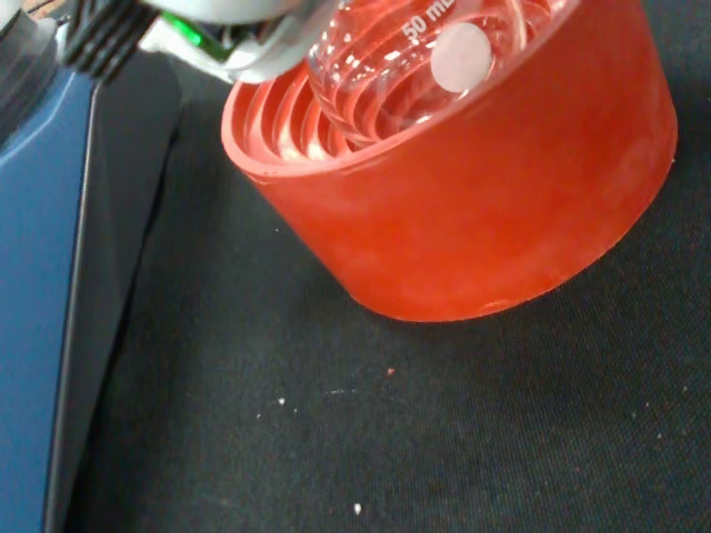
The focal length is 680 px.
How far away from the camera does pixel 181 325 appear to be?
20.5 cm

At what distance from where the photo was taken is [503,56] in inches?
5.34

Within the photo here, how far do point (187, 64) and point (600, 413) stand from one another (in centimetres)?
30.7

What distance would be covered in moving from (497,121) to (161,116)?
21.7 cm

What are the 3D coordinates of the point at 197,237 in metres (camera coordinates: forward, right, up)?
(0.236, -0.056, 0.011)

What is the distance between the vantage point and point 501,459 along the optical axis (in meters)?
0.12

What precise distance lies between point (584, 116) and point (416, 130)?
0.03 metres

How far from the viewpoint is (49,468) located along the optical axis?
0.16 metres

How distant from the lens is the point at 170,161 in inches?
11.45

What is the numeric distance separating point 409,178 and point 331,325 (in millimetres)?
60

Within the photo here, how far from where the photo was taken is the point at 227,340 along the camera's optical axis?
0.619ft

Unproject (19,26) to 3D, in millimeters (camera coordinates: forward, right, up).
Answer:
(235, -117, 83)

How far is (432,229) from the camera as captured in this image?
0.13 metres

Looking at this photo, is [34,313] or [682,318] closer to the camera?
[682,318]

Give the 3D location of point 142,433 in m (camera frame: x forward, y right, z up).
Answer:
(0.181, -0.057, -0.044)

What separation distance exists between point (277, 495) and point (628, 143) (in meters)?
0.10

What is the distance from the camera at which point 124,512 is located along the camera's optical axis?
165mm

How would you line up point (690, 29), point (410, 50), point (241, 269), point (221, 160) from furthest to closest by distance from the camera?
1. point (221, 160)
2. point (241, 269)
3. point (690, 29)
4. point (410, 50)

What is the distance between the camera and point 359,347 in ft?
0.52

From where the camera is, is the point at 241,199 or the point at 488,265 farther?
the point at 241,199

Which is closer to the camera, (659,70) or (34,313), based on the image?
(659,70)

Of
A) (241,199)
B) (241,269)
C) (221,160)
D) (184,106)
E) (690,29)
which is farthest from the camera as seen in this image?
(184,106)

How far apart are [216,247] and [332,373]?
3.31 inches
